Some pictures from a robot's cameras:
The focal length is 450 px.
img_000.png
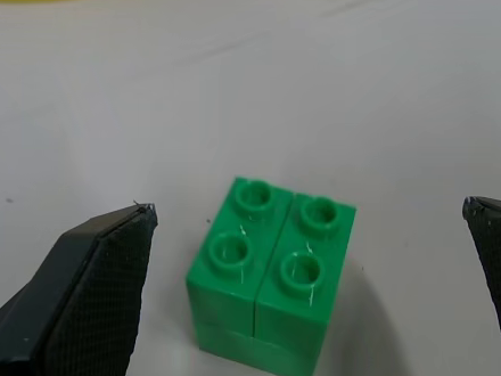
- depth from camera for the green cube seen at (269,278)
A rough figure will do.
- 10 centimetres
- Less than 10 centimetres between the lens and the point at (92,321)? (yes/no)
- yes
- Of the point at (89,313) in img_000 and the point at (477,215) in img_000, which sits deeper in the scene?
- the point at (477,215) in img_000
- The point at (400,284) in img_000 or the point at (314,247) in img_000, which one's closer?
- the point at (314,247) in img_000
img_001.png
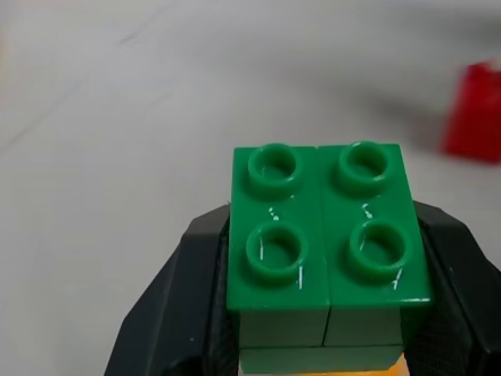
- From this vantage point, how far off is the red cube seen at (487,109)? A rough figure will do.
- 20 centimetres
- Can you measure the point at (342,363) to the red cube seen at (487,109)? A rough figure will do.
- 17 centimetres
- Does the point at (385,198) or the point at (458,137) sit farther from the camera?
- the point at (458,137)
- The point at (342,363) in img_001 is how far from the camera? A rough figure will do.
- 8 centimetres
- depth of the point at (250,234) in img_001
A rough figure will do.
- 8 centimetres
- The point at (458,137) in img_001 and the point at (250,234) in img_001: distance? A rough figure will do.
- 18 centimetres
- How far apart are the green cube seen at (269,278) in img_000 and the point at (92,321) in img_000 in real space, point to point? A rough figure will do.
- 4 centimetres
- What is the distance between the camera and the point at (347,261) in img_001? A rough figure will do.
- 7 centimetres
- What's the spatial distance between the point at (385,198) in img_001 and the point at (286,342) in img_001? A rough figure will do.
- 3 centimetres
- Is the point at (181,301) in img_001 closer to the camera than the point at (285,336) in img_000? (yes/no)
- yes
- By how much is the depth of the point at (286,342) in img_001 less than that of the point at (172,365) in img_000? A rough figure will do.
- 4 centimetres
